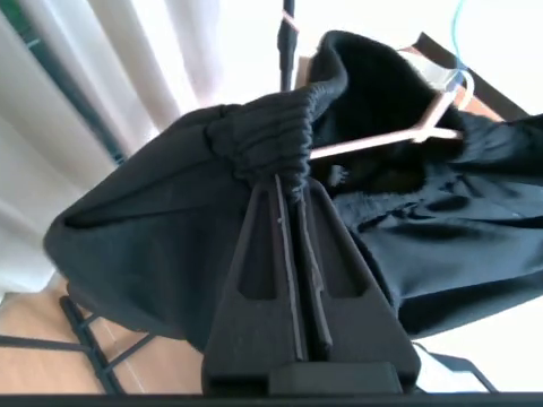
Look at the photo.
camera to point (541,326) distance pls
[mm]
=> 1112mm
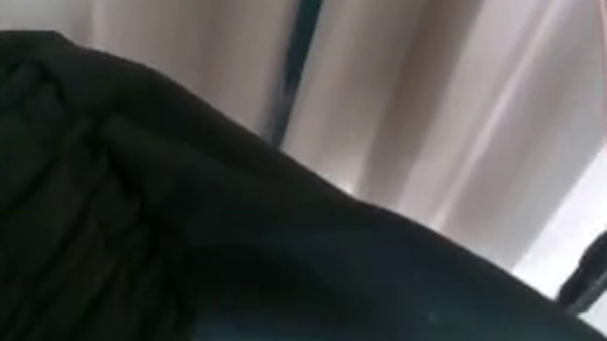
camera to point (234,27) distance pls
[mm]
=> 906mm
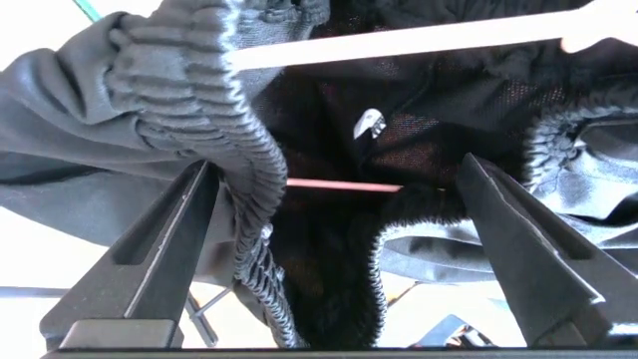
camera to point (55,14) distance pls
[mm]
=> 535mm
